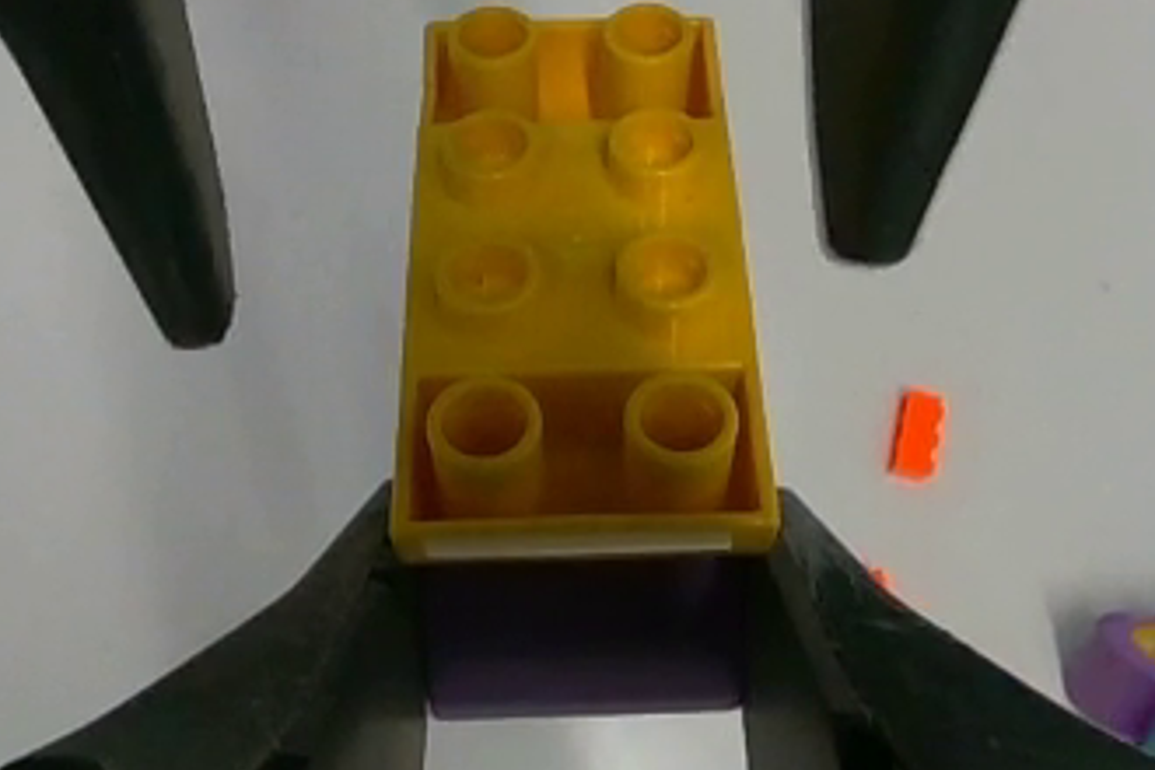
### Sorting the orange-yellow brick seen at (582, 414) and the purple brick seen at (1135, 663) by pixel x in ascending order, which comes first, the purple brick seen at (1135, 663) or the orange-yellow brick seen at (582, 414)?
the orange-yellow brick

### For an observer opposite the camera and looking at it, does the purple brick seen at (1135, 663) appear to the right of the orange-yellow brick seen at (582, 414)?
no

